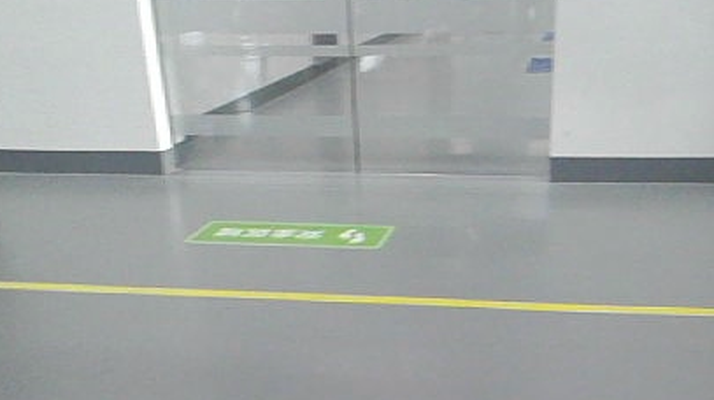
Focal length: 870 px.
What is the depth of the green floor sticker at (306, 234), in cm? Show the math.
True span: about 71.2 cm
Edges: (197, 231), (388, 237)
Apparent span = sqrt((388 - 197)^2 + (237 - 231)^2) = 191 px
Distance from the camera = focal length * true span / apparent span = 870 * 71.2 / 191 = 324.3 cm
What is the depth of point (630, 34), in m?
3.46
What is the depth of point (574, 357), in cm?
218.7
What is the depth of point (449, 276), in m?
2.71
